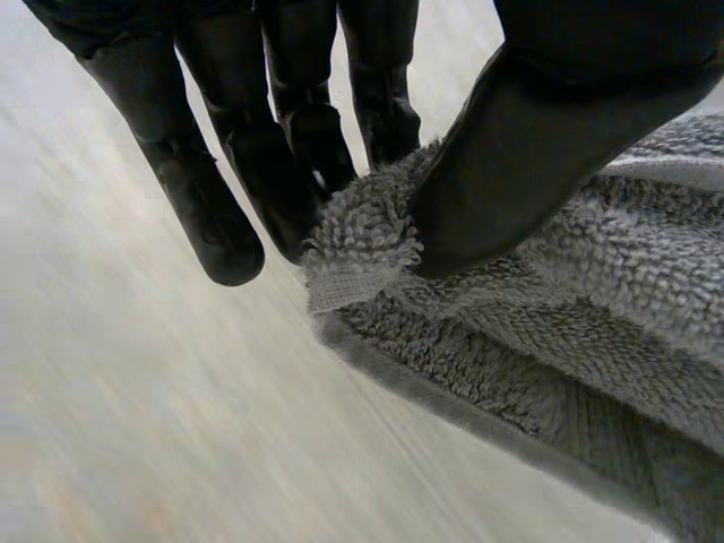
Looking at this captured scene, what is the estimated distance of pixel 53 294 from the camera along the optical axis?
1.560 feet

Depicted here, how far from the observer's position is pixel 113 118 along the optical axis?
56.8 cm

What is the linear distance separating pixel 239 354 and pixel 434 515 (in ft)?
0.924

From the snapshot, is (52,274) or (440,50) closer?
(52,274)

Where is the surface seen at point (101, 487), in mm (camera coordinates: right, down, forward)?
(-253, 205, 425)

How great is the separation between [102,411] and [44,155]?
315 millimetres

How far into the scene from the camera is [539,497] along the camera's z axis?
523mm

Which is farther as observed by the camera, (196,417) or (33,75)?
(33,75)

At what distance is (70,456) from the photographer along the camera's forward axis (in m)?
0.428

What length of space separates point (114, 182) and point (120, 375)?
23.5 cm

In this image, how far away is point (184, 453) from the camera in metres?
0.452

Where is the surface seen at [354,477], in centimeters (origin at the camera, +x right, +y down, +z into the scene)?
(-0.9, 22.2, 48.3)

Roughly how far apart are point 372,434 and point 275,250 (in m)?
0.250

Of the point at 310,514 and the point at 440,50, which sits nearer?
the point at 310,514

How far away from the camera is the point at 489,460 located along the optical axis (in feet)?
1.723

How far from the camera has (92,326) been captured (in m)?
0.474

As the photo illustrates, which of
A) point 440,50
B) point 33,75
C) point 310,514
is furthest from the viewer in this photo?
point 440,50

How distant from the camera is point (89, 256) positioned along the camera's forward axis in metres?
0.499

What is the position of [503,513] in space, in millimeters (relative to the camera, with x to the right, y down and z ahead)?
(162, 274, 507)

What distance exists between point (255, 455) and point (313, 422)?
70mm

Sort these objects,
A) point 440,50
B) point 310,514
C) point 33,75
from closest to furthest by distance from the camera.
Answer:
point 310,514, point 33,75, point 440,50

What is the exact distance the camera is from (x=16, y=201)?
0.500m

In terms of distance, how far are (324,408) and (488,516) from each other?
0.733ft
